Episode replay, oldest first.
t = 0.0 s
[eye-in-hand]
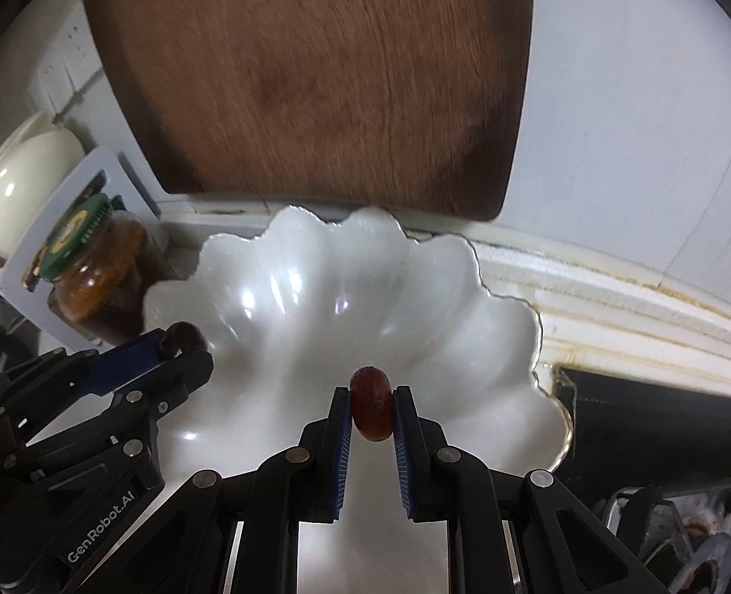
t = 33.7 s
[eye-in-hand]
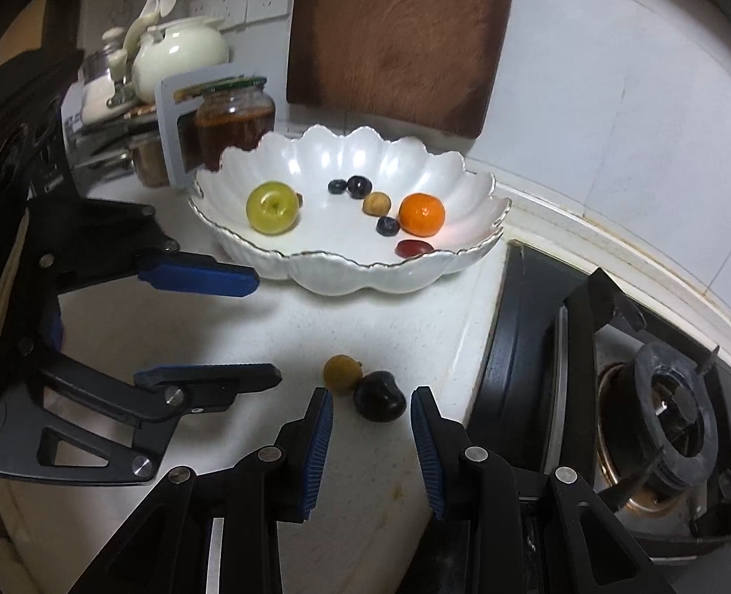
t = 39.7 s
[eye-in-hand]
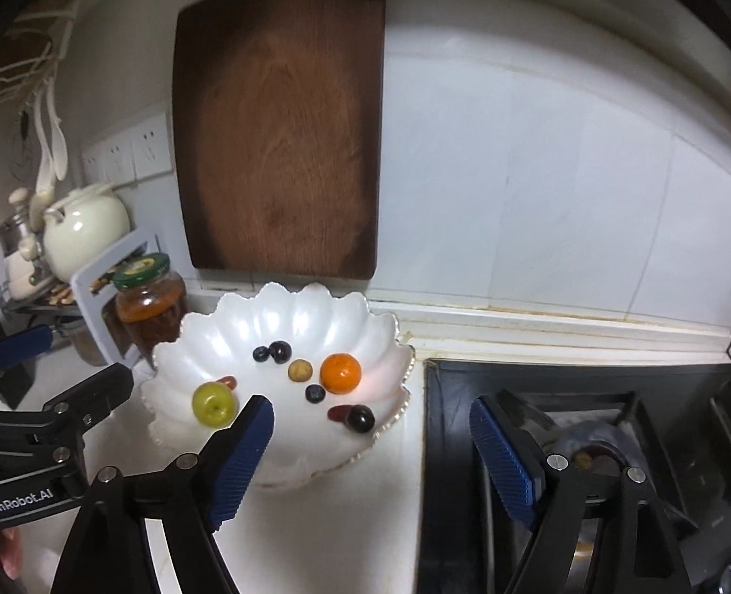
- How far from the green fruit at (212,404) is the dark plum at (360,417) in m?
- 0.144 m
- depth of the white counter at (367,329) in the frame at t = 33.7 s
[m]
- 0.217 m
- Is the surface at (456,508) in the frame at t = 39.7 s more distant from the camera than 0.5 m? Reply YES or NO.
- NO
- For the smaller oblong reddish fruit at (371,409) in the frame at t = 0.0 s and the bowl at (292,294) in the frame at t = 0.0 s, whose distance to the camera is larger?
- the bowl
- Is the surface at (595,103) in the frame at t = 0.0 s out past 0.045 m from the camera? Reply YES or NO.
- YES
